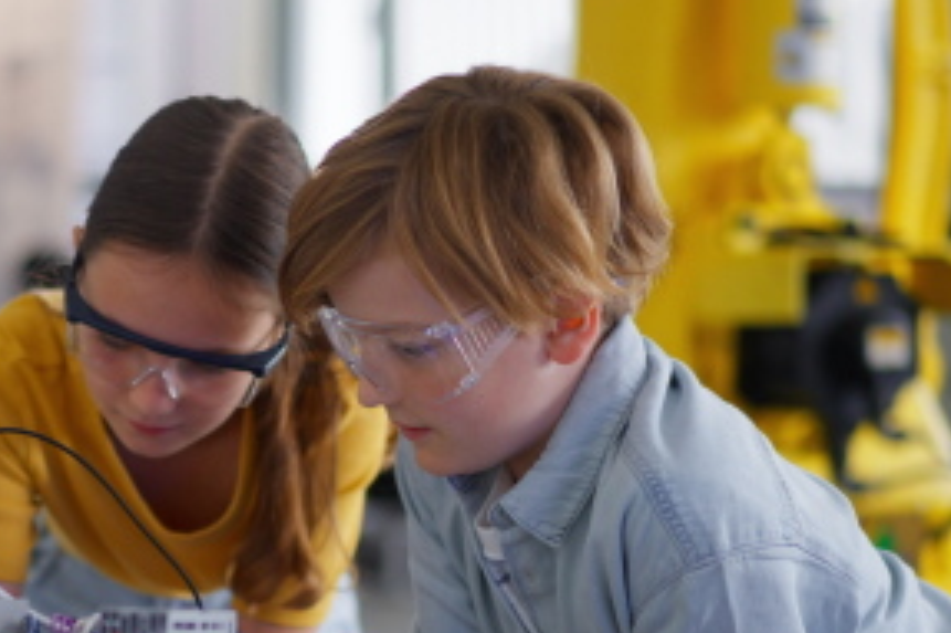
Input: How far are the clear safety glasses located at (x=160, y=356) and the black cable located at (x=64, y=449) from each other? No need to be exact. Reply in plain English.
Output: The 3D distance between the clear safety glasses located at (x=160, y=356) and the black cable located at (x=64, y=449) comes to 0.2 m.
